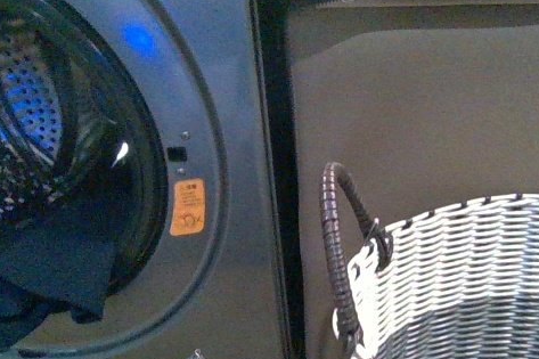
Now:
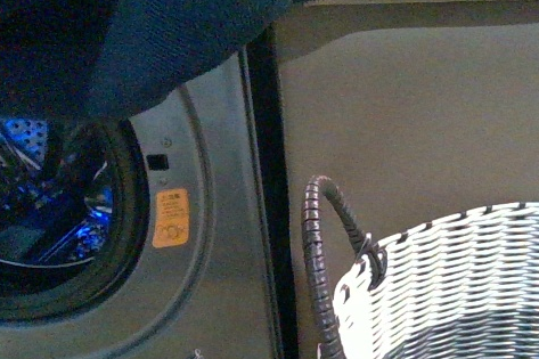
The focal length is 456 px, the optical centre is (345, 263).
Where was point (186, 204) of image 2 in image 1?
[202, 194]
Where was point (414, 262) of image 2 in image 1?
[417, 248]
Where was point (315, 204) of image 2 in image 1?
[331, 186]
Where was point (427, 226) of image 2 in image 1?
[430, 214]
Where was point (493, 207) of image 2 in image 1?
[492, 198]
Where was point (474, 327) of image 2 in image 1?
[474, 313]
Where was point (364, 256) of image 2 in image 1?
[372, 240]
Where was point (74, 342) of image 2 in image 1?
[92, 326]
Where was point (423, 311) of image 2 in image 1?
[425, 296]
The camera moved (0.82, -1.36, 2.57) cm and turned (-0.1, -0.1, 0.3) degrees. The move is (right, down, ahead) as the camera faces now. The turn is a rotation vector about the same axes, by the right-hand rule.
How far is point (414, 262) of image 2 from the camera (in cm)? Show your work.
Same point in image 1: (417, 248)
Lens distortion: small
With the camera's turn undone = (417, 248) rotated by (0.1, 0.1, -0.3) degrees = (418, 247)
Disparity in y = 247 − 262 = -15 px
Pixels from centre = 247 − 263 = -16 px
Depth = (focal length × move down − pixels from centre × move ahead) / disparity = (456 × (-1.36) − (-16) × 2.57) / (-15) = (-620.16 − (-41.12)) / (-15) = -579.04 / (-15) = 38.6 cm
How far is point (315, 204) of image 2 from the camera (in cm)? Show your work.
Same point in image 1: (331, 186)
Lens distortion: small
With the camera's turn undone = (331, 186) rotated by (0.1, 0.1, -0.3) degrees = (331, 185)
Disparity in y = 185 − 204 = -19 px
Pixels from centre = 185 − 263 = -78 px
Depth = (focal length × move down − pixels from centre × move ahead) / disparity = (456 × (-1.36) − (-78) × 2.57) / (-19) = (-620.16 − (-200.46)) / (-19) = -419.7 / (-19) = 22.1 cm
